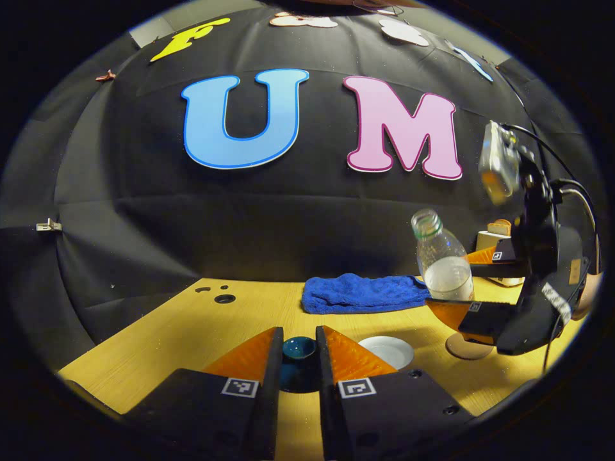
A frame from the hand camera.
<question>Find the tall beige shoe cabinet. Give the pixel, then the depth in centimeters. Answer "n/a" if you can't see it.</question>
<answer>n/a</answer>
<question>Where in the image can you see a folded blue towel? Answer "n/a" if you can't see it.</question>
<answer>column 362, row 294</answer>
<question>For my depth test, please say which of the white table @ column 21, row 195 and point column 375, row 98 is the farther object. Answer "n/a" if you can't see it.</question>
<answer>n/a</answer>
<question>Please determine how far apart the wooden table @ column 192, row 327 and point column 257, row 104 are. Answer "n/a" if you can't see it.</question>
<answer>56.2cm</answer>
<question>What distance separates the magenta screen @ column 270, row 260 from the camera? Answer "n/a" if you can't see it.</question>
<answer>n/a</answer>
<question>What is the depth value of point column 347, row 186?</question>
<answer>45.6cm</answer>
